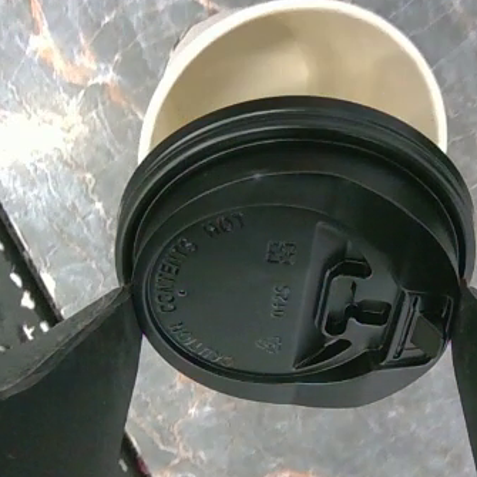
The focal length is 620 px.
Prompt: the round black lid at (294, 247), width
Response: 8.2 cm

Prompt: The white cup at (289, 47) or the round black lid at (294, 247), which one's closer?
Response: the round black lid

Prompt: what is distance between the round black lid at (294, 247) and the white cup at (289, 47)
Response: 15.7 cm

